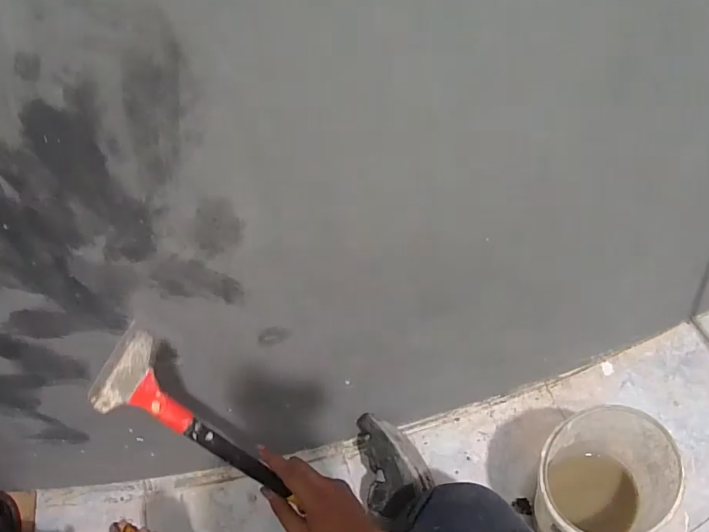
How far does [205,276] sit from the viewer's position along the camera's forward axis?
509 mm

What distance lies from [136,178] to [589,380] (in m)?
0.815

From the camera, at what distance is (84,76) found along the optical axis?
33.4 centimetres

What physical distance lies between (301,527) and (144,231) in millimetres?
354

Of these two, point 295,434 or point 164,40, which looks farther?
point 295,434

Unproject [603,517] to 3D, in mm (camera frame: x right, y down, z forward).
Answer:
(371, 390, 579)

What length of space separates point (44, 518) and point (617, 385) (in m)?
1.167

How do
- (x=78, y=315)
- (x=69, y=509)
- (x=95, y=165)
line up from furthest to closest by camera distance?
(x=69, y=509) → (x=78, y=315) → (x=95, y=165)

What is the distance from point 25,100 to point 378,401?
2.072ft

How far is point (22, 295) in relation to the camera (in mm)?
472

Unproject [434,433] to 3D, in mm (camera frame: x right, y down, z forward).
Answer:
(137, 295, 791)

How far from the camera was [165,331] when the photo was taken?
1.823 ft

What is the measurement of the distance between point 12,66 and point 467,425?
2.720 feet

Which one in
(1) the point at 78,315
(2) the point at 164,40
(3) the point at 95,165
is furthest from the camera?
(1) the point at 78,315

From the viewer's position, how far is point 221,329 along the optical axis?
1.868ft

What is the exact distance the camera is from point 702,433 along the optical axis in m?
0.658

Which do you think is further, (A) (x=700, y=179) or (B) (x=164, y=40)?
(A) (x=700, y=179)

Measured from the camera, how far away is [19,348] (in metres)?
0.534

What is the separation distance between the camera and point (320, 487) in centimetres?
47.1

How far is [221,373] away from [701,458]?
817 mm

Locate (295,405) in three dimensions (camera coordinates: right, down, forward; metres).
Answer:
(-0.091, 0.212, 0.701)

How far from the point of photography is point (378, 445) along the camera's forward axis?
2.240 ft
